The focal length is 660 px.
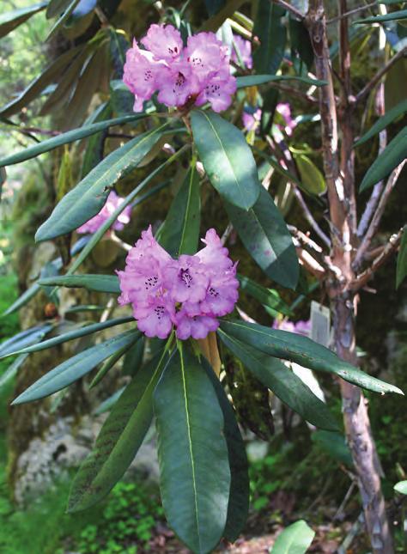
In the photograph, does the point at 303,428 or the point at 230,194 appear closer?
the point at 230,194

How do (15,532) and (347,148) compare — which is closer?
(347,148)

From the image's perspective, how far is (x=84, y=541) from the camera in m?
2.33

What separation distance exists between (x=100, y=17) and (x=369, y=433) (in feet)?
2.85

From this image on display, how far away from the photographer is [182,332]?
0.71 meters

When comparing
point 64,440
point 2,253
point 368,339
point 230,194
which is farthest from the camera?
point 2,253

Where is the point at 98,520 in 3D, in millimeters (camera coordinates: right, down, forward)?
(-384, 891, 2426)

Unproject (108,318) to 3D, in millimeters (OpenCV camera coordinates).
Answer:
(-299, 130, 2096)

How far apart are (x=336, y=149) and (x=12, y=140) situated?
5.30 metres

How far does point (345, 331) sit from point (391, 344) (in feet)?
3.45

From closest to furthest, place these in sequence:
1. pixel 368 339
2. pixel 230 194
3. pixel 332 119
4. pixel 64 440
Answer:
1. pixel 230 194
2. pixel 332 119
3. pixel 368 339
4. pixel 64 440

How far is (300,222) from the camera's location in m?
2.12

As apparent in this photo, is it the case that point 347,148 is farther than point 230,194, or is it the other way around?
point 347,148

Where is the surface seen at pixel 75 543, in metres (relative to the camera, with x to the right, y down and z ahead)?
(-0.45, 0.94, 2.35)

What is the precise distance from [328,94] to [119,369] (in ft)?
5.51

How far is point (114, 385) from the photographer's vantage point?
249 cm

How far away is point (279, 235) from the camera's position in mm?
809

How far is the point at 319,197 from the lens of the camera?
1.33 meters

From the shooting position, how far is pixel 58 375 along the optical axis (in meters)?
0.73

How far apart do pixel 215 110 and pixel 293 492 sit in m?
1.61

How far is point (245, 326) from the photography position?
2.41ft

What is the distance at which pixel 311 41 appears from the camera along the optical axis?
1.00 meters

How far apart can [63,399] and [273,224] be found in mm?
1910
